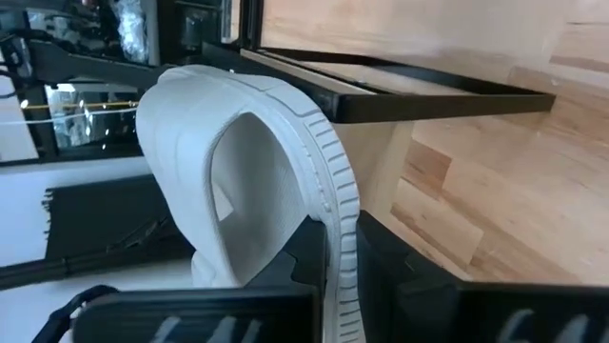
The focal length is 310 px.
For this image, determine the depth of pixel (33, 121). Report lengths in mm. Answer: 2965
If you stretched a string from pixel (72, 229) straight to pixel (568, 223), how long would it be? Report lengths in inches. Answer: 144.8
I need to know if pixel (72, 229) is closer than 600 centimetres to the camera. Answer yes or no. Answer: Yes
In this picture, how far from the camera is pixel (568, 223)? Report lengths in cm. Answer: 20.4
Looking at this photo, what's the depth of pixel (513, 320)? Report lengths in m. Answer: 0.035
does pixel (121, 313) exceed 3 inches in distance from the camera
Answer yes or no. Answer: No
